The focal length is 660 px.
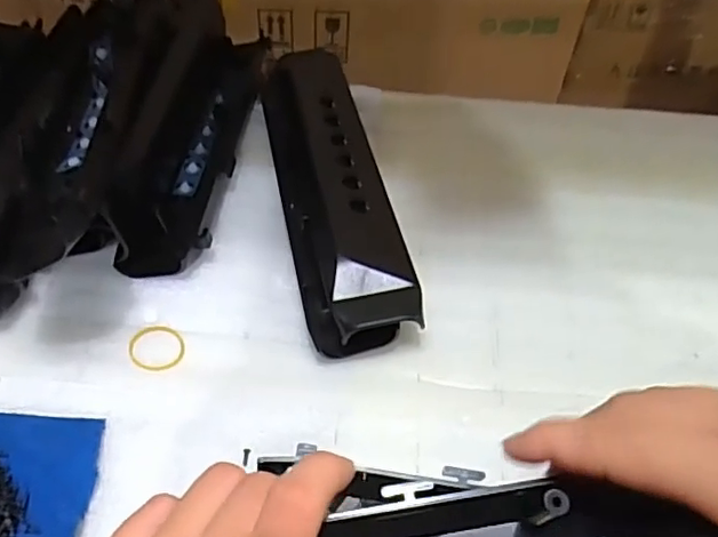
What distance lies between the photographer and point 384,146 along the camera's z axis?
1.613 ft

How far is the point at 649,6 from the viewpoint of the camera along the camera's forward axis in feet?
3.360

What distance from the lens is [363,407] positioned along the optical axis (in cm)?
34.7

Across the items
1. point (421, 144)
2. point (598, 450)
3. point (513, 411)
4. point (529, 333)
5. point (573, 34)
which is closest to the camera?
point (598, 450)

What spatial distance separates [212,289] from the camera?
1.285 feet

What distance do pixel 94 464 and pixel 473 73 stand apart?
0.891 meters

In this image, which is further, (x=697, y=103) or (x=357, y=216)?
(x=697, y=103)

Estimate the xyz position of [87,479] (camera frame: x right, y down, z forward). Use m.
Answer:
(-0.128, 0.099, 0.308)

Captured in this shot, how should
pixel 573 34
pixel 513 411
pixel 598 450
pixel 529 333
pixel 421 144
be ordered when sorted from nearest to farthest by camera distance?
pixel 598 450, pixel 513 411, pixel 529 333, pixel 421 144, pixel 573 34

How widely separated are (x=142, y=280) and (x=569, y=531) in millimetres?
268

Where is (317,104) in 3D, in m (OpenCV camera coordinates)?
(-0.029, -0.114, 0.460)

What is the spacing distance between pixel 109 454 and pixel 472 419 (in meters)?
0.181

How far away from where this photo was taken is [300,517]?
194mm

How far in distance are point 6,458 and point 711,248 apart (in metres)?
0.432

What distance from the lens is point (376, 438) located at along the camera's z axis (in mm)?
336

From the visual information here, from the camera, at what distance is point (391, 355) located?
37.0cm

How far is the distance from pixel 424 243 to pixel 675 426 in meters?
0.247

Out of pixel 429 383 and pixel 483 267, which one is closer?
pixel 429 383

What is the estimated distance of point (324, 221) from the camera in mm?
392

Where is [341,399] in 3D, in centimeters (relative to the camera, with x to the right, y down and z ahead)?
(-0.9, 6.9, 34.9)

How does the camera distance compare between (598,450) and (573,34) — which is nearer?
(598,450)

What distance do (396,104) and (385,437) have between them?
0.954ft

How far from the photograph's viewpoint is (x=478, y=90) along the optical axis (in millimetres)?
1072
